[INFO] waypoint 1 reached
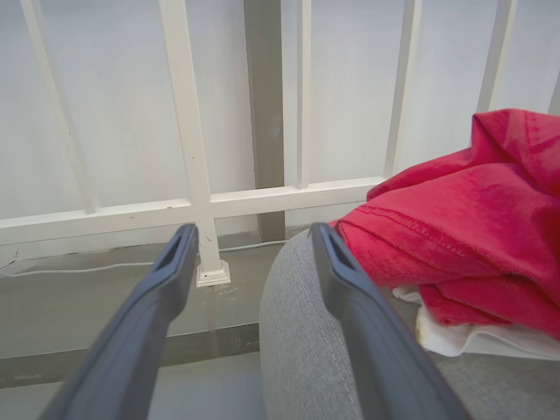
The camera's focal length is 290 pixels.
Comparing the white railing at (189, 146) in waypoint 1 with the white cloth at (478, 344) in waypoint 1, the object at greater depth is the white railing.
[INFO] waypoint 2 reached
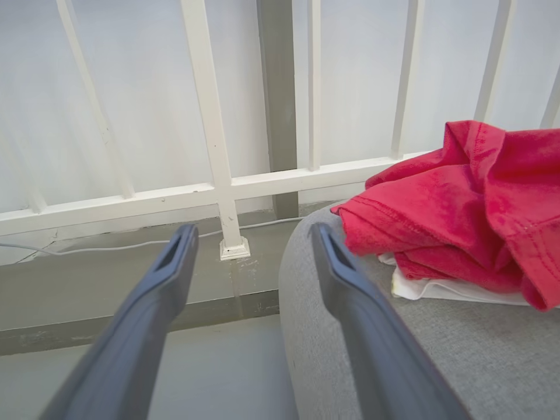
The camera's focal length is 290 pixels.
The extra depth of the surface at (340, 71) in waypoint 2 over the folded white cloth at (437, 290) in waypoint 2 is 55 centimetres.
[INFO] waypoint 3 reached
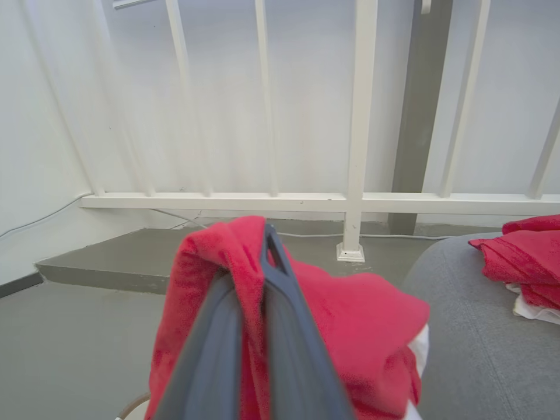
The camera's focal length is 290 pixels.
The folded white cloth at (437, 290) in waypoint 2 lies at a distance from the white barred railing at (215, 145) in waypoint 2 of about 46 centimetres.
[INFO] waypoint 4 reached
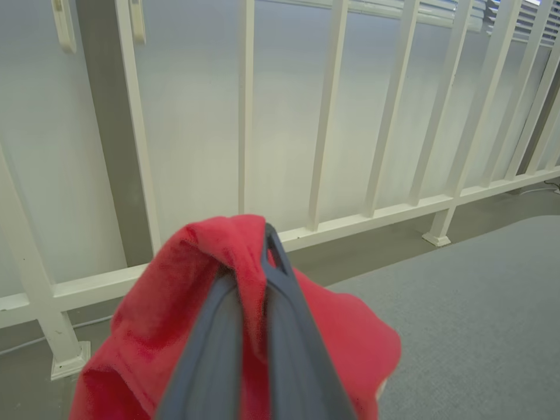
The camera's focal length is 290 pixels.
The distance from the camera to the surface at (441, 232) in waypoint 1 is 13 centimetres.
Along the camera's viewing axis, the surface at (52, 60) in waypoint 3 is 68 centimetres out.
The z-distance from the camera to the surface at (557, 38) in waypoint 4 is 98 centimetres.
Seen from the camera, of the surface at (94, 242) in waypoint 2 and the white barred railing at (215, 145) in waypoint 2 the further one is the surface at (94, 242) in waypoint 2.
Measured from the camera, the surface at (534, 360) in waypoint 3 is 28 centimetres away.
